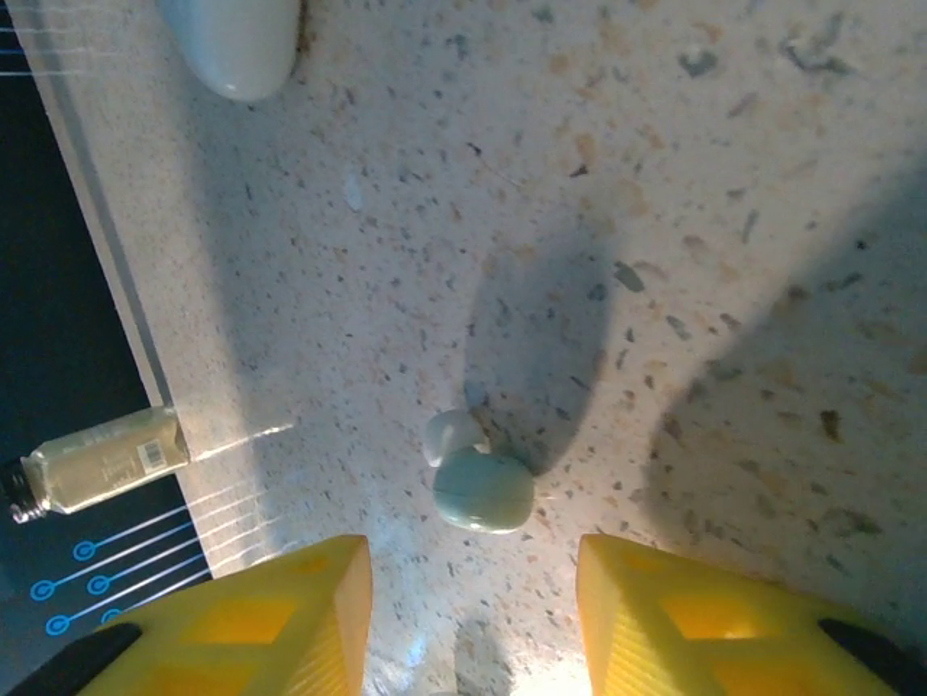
Pulled directly away from the camera, would the small bottle @ column 96, row 461 lead the way ahead of the loose pale green earbud @ column 480, row 486? Answer: yes
If the two objects switched spots, which would shift right in the camera's view, the small bottle @ column 96, row 461 or the loose pale green earbud @ column 480, row 486? Answer: the small bottle
Turning the camera which way, left or right, would succeed in moving the small bottle @ column 96, row 461 toward the centre of the frame? Answer: left
Judging sizes from this photo as if everything were the same distance away, would you overestimate or underestimate the size of the small bottle @ column 96, row 461 relative to the loose pale green earbud @ column 480, row 486? Answer: underestimate
